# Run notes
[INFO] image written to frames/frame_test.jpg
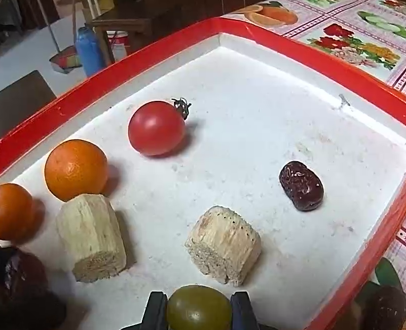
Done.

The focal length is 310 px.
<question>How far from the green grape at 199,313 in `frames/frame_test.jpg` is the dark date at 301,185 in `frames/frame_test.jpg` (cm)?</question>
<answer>The distance is about 8.0 centimeters.</answer>
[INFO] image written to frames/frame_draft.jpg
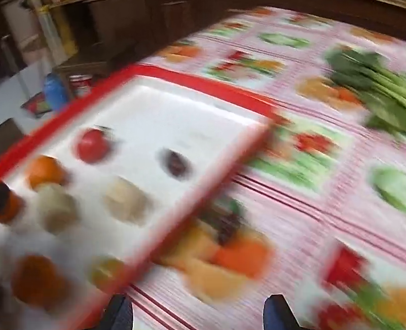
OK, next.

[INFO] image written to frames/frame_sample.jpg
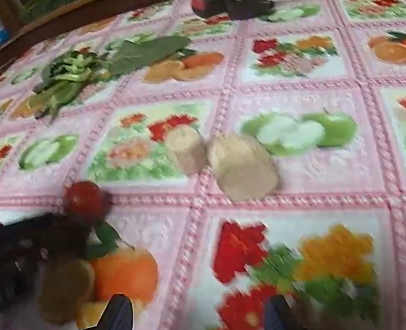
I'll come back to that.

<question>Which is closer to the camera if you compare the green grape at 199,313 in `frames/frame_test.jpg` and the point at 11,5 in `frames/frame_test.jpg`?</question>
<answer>The closer one is the green grape at 199,313 in `frames/frame_test.jpg`.</answer>
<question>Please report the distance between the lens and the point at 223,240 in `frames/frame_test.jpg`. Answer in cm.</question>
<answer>It's about 11.8 centimeters away.</answer>
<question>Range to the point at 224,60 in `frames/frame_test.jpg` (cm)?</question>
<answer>I'd say 25.9 centimeters.</answer>
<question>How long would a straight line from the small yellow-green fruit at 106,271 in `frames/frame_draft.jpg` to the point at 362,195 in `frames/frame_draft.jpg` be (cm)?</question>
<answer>Roughly 19.7 centimeters.</answer>
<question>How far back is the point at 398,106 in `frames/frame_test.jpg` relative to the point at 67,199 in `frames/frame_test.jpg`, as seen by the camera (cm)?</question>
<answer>The point at 398,106 in `frames/frame_test.jpg` sits 2.6 centimeters further back.</answer>
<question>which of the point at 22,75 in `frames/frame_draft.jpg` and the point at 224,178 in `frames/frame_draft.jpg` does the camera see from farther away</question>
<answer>The point at 22,75 in `frames/frame_draft.jpg` is the more distant one.</answer>
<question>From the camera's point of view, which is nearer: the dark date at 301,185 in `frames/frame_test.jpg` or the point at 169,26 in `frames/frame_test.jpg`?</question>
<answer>The dark date at 301,185 in `frames/frame_test.jpg` is nearer the lens.</answer>
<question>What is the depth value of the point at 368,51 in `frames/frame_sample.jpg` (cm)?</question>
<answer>Its depth is about 26.4 centimeters.</answer>
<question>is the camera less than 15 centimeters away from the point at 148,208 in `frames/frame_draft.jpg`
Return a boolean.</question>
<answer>False</answer>
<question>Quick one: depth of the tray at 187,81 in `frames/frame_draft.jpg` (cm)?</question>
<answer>It's 33.6 centimeters away.</answer>
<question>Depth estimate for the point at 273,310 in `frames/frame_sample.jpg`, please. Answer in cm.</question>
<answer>Looks like 9.8 centimeters.</answer>
